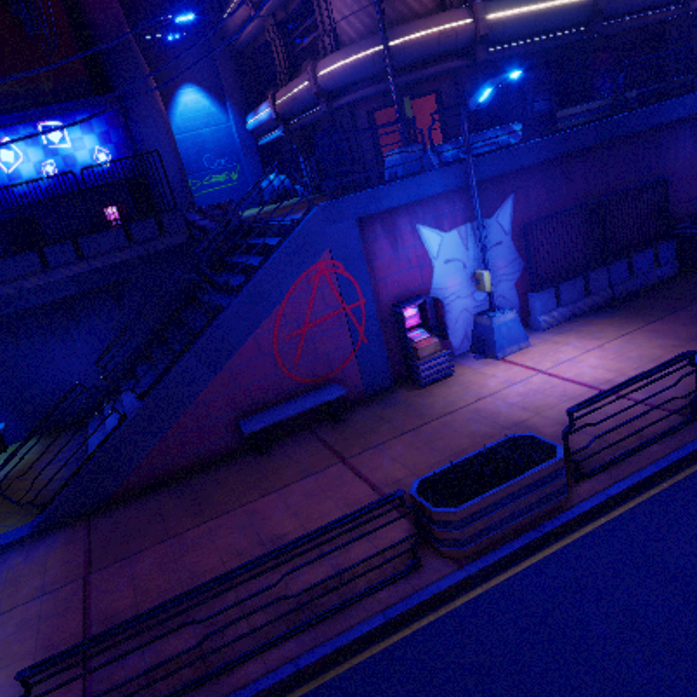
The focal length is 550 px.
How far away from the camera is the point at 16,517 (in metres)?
11.5

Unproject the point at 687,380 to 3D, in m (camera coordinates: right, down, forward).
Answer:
(6.29, 0.63, 10.86)

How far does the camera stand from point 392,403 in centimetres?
1287

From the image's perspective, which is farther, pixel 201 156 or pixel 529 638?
pixel 201 156

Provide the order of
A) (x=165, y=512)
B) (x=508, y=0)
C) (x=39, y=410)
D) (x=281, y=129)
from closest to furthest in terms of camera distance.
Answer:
(x=165, y=512)
(x=39, y=410)
(x=508, y=0)
(x=281, y=129)

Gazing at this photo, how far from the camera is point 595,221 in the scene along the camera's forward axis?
1529 cm

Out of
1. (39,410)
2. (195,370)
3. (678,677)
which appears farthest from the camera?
(39,410)

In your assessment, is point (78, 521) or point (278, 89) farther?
point (278, 89)

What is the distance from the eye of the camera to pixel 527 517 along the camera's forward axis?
25.7ft

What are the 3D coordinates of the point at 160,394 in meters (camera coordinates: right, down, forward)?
(-3.96, 0.97, 11.29)

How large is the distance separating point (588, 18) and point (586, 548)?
66.6ft

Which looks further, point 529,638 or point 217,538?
point 217,538

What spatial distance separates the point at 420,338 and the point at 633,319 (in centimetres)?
542

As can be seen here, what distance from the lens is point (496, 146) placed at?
14.7 metres

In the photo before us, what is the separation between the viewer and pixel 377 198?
1261 cm

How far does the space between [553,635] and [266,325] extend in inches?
314

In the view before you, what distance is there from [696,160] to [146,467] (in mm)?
17377

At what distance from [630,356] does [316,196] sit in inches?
615

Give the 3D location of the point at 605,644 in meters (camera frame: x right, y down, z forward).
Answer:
(2.79, 3.25, 6.19)

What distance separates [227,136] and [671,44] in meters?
20.2

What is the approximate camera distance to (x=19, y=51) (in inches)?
793

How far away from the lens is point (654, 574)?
6964 mm

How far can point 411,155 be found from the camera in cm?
1380
